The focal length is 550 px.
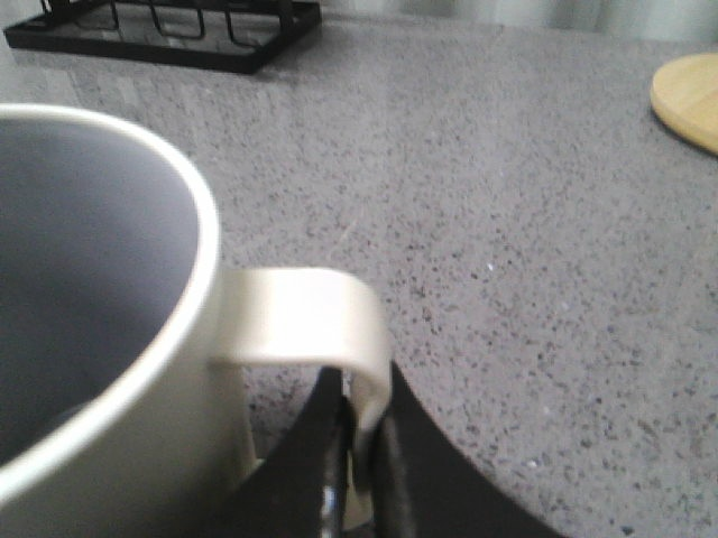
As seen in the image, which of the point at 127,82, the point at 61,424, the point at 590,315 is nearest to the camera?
the point at 61,424

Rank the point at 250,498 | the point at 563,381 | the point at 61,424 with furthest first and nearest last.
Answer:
1. the point at 563,381
2. the point at 61,424
3. the point at 250,498

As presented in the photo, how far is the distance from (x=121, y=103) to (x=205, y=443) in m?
0.314

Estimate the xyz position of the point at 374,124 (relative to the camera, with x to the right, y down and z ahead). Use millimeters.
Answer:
(11, -75, 315)

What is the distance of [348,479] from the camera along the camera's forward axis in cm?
7.2

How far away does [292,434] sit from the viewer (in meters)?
0.085

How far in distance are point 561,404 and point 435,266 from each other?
2.83 inches

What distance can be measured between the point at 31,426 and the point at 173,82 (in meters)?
0.279

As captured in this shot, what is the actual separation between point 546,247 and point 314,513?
0.602ft

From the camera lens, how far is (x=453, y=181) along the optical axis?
0.266m

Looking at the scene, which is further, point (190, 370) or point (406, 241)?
point (406, 241)

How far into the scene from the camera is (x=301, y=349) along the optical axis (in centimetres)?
7.8

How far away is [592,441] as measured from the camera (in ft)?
0.515

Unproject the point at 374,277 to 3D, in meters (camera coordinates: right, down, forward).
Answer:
(0.007, 0.008, 0.214)

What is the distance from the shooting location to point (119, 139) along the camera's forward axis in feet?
0.330

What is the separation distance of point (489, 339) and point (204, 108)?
235 mm

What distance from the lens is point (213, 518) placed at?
0.064 meters

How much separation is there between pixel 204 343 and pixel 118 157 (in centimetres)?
4.8

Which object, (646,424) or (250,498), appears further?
(646,424)

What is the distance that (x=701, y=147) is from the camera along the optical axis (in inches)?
11.15

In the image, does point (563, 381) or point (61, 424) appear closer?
point (61, 424)

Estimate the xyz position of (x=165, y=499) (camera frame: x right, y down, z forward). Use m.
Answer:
(-0.027, 0.035, 0.079)

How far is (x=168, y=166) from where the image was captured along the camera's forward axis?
0.311 feet
